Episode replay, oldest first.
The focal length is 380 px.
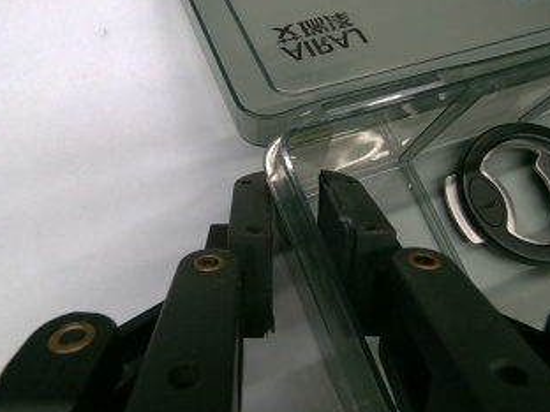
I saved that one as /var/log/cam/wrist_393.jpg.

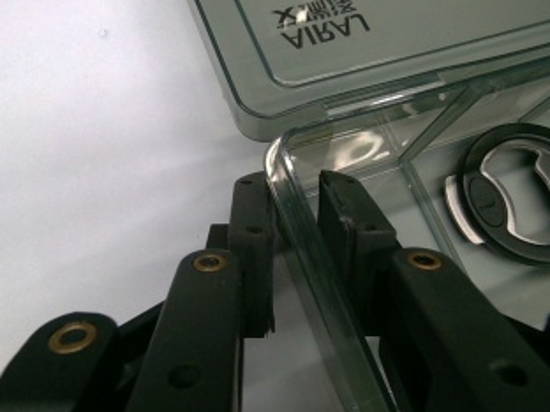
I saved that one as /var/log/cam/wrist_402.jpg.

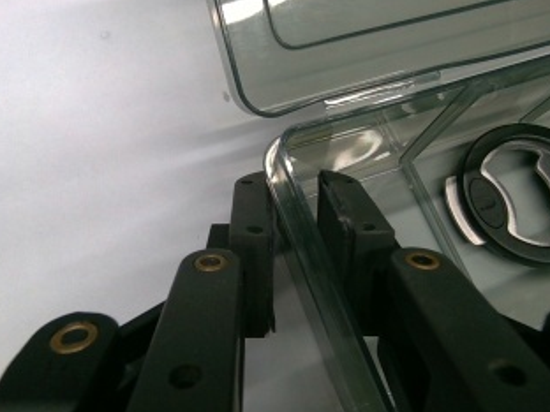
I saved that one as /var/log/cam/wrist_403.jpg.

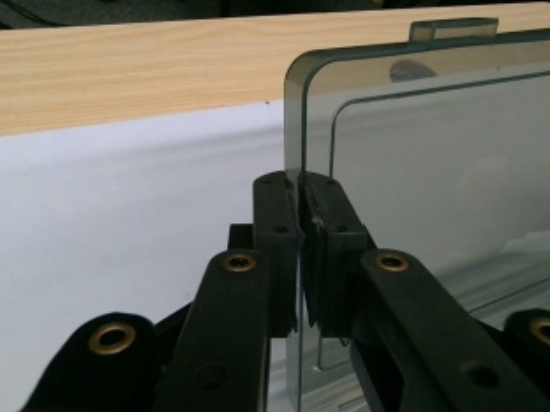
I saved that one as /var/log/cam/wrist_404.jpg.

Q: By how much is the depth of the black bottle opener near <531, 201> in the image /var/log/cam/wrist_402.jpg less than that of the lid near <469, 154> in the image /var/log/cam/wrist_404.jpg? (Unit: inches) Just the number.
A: 1.1
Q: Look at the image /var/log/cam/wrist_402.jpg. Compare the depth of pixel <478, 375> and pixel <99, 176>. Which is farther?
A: pixel <99, 176>
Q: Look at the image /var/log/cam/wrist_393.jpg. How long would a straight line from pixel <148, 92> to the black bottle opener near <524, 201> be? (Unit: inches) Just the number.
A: 5.0
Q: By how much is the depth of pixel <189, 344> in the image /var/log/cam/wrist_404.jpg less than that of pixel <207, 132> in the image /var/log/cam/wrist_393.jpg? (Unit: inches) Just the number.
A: 2.6
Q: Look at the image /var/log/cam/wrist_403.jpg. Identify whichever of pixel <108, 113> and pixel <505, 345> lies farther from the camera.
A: pixel <108, 113>
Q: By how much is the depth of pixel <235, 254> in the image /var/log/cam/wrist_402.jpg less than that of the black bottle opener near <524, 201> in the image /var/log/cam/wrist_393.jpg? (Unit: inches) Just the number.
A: 2.0
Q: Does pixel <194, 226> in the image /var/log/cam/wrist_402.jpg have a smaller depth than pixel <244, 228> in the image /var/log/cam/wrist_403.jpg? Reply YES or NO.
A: NO.
